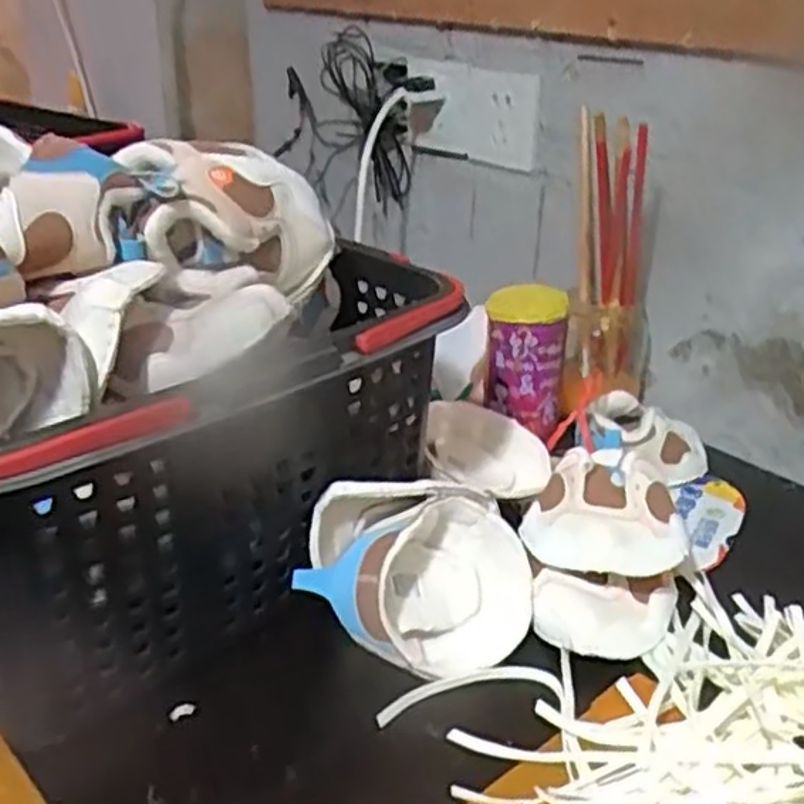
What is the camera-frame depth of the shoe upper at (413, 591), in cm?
52.7
